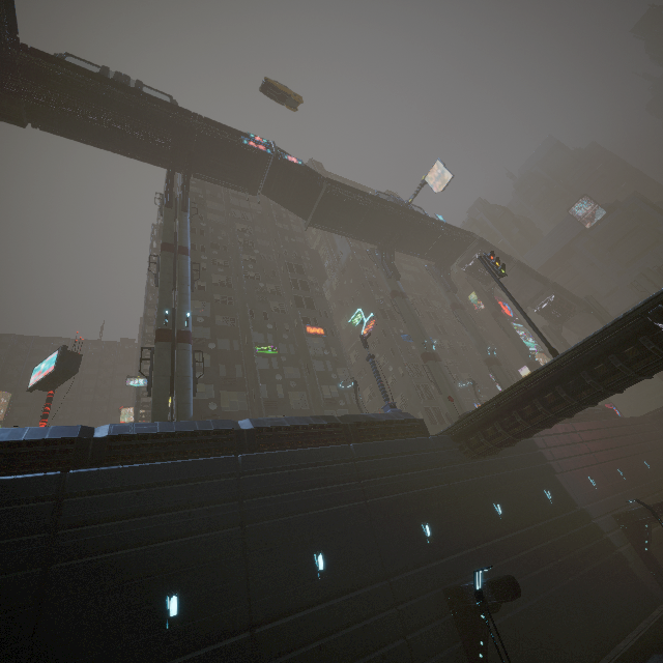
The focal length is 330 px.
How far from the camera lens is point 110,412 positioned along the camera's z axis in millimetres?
66188

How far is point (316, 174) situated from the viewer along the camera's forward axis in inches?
1342

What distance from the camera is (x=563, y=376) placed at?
16312 millimetres

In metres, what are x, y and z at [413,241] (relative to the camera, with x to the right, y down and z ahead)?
(10.86, -11.82, 43.72)

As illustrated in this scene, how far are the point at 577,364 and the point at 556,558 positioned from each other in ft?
41.0

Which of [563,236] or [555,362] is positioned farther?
[563,236]

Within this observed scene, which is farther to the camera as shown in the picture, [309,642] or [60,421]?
[60,421]

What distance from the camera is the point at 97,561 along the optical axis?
1052cm

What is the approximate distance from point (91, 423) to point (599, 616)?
3045 inches

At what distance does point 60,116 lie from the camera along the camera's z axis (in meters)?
26.8

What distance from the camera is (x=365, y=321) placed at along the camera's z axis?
86.2 ft

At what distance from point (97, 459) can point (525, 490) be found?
79.8 ft

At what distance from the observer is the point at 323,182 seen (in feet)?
113

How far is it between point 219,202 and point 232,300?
746 inches

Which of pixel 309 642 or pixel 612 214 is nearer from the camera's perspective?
pixel 309 642

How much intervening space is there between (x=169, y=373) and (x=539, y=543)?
24289 mm

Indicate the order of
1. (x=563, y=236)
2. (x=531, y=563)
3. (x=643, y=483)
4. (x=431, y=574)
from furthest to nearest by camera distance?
(x=563, y=236) > (x=643, y=483) > (x=531, y=563) > (x=431, y=574)

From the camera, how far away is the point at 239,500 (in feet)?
45.6

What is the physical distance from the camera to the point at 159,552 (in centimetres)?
1134

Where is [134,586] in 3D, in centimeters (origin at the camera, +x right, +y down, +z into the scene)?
(-637, 824, 1070)

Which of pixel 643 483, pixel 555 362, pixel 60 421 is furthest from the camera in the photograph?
pixel 60 421

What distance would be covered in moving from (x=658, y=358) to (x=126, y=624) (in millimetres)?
21759

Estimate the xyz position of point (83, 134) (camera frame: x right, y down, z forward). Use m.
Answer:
(-21.03, -16.72, 28.09)
